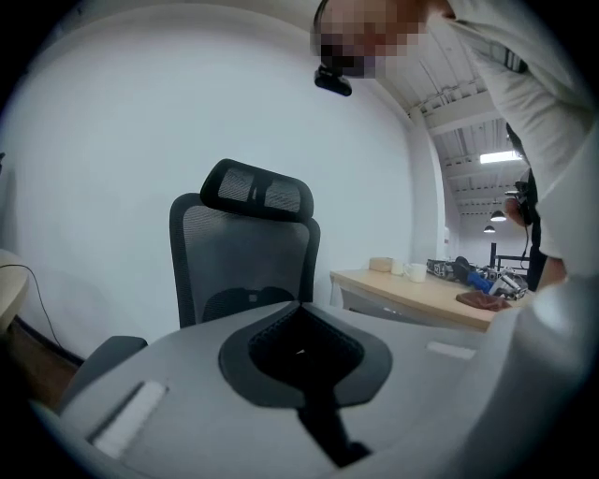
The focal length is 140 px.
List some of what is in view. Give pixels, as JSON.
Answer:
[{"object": "backrest", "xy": [245, 252]}]

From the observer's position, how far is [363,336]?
0.060 m
